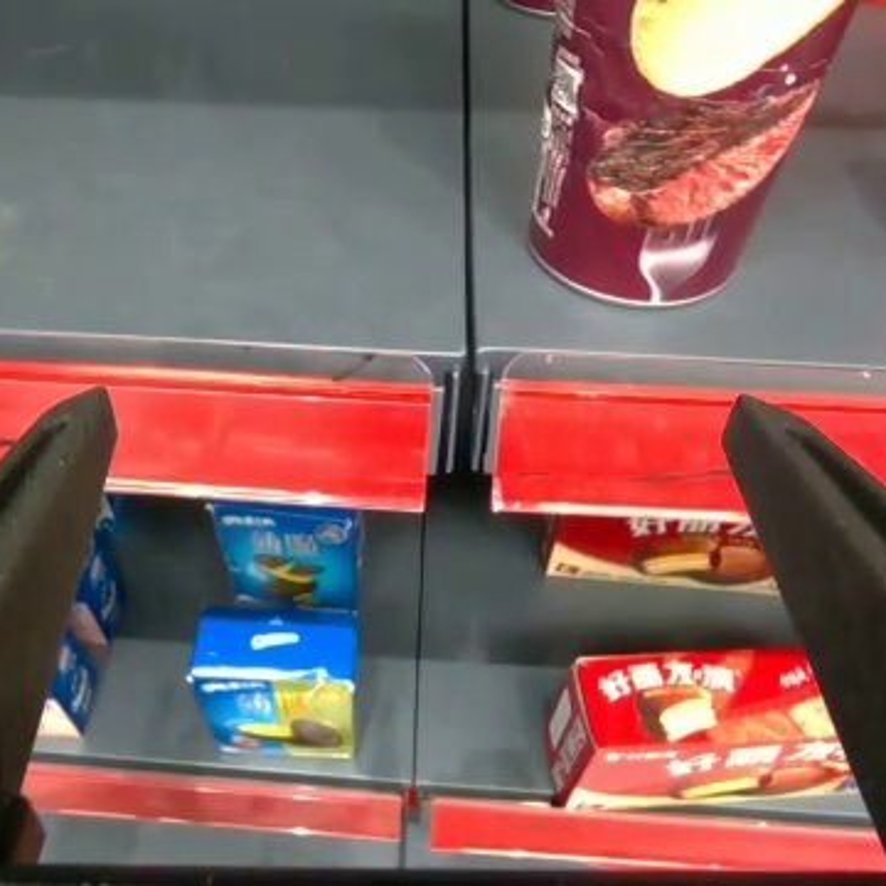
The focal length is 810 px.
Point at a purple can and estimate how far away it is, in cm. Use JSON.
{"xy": [685, 75], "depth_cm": 18.6}
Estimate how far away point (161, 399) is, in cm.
23.6
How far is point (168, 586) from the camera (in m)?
0.630
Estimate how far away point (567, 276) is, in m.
0.244
